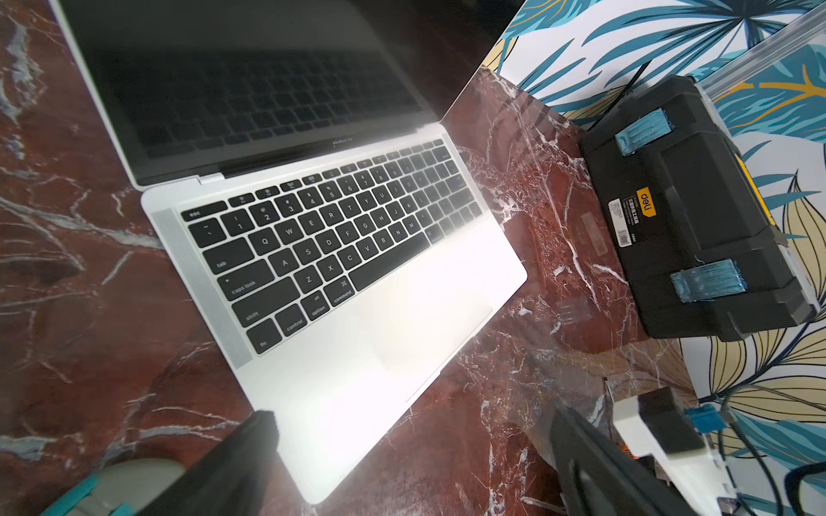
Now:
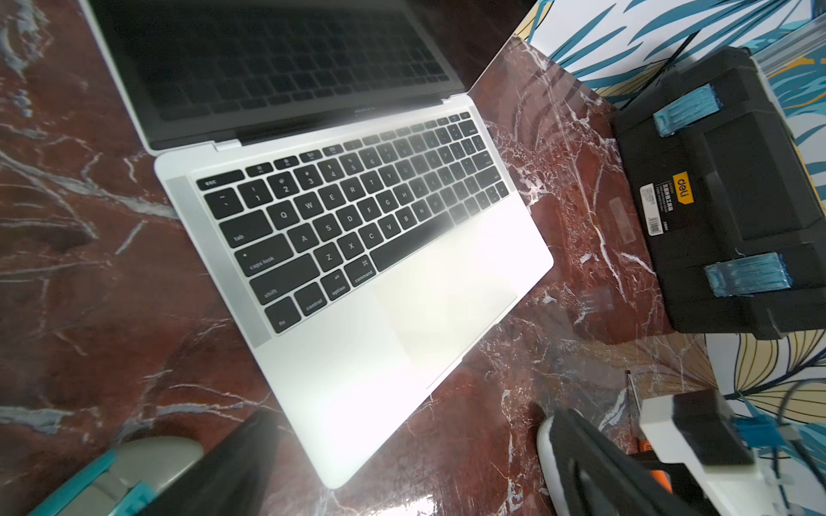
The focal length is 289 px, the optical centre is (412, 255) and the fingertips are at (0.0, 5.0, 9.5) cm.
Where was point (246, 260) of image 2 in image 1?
[228, 285]
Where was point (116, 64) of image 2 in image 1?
[106, 108]
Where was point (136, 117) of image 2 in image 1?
[124, 156]
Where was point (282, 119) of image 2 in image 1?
[263, 152]
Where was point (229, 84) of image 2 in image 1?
[214, 122]
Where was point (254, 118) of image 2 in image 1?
[237, 152]
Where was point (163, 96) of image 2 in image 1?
[150, 135]
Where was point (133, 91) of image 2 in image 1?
[122, 132]
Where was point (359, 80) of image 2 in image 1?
[337, 114]
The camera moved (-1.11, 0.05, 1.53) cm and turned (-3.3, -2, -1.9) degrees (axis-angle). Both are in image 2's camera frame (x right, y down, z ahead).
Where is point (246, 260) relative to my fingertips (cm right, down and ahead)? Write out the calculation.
Same point in image 1: (228, 285)
Lens distortion: small
Corrected for the turn = (228, 285) rotated by (3.3, 2, 1.9) degrees = (242, 262)
Shift in x = 242 - 246 = -4 px, too small to triangulate
Depth ~ 17.8 cm
Right of the camera = (x - centre x) * depth / focal length = (246 - 412) * 17.8 / 289 = -10.2 cm
Down from the camera = (y - centre y) * depth / focal length = (260 - 255) * 17.8 / 289 = 0.3 cm
From the fingertips = (right, down, depth) - fingertips = (-10.2, 0.3, 17.8) - (0.0, 5.0, 9.5) = (-10.2, -4.7, 8.3) cm
Between the fingers? no
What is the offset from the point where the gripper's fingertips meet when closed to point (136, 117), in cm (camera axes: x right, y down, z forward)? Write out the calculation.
Same point in image 1: (124, 156)
Lens distortion: small
Corrected for the turn = (124, 156) rotated by (3.3, 2, 1.9) degrees = (141, 131)
Shift in y = 131 - 117 = 14 px
Pixels from centre = 131 - 255 = -124 px
Depth = (focal length * move down - pixels from centre * move ahead) / shift = (289 * 0.05 - (-124) * 1.53) / 14 = (14.45 - (-189.72)) / 14 = 204.17 / 14 = 14.6 cm
Right of the camera ~ -14.0 cm
Down from the camera ~ -6.6 cm
From the fingertips = (right, down, depth) - fingertips = (-14.0, -6.6, 14.6) - (0.0, 5.0, 9.5) = (-14.0, -11.6, 5.1) cm
Between the fingers? no
